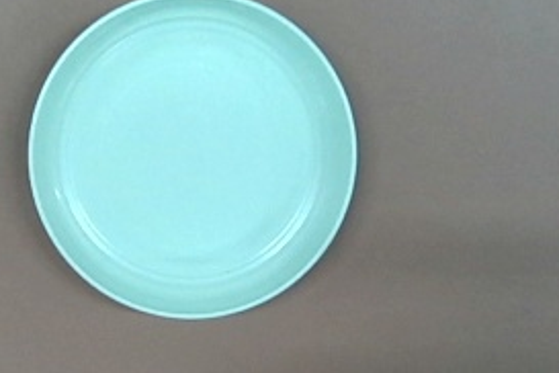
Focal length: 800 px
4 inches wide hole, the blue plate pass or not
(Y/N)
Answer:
N
